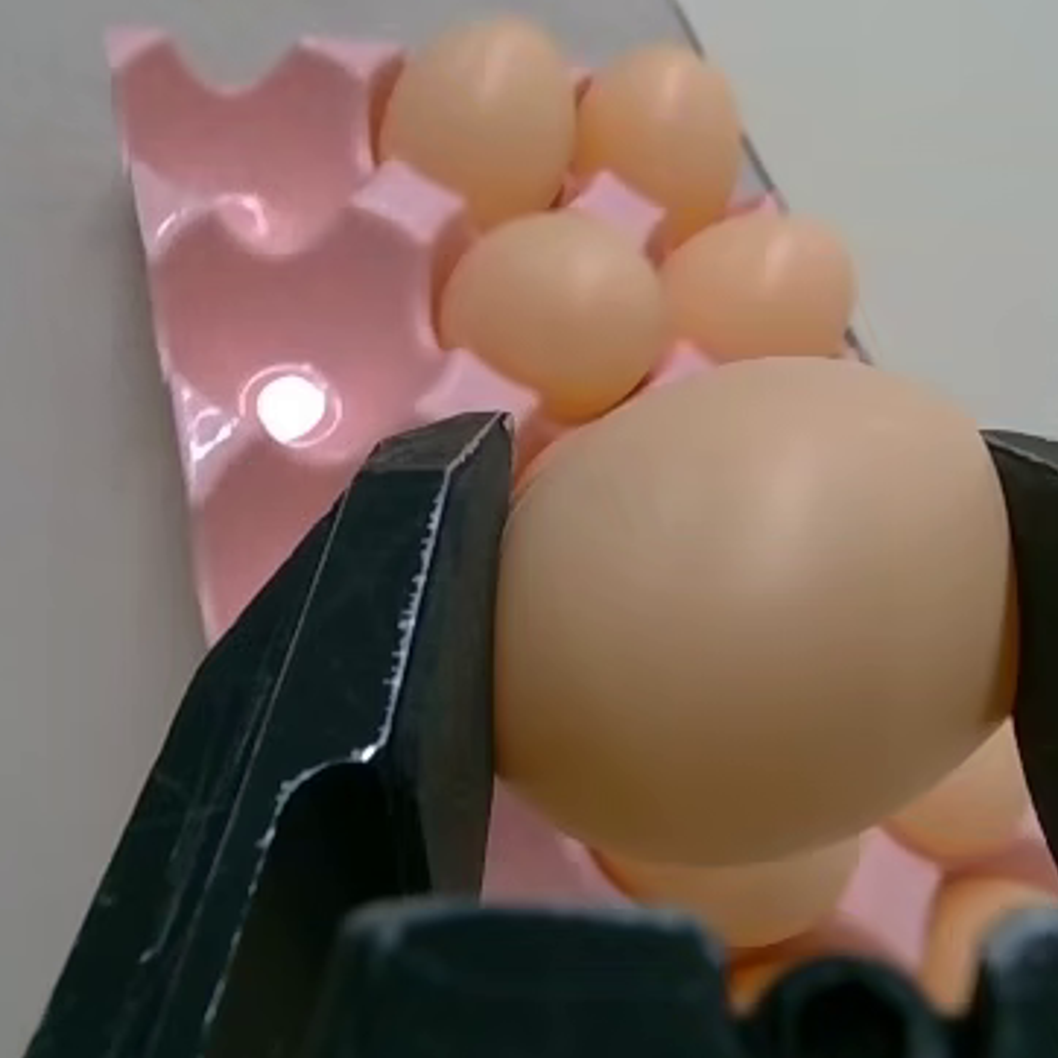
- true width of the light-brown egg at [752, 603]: 0.038 m
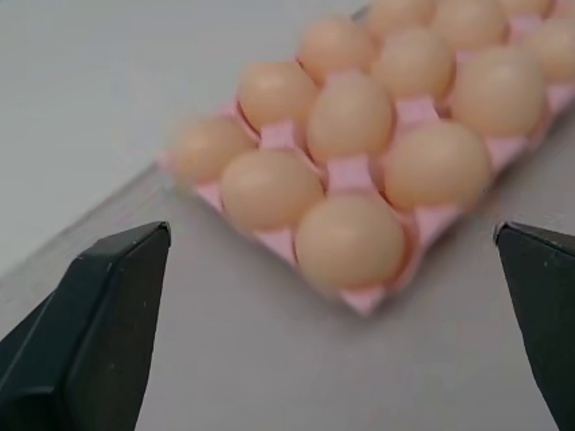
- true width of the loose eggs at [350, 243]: 0.042 m
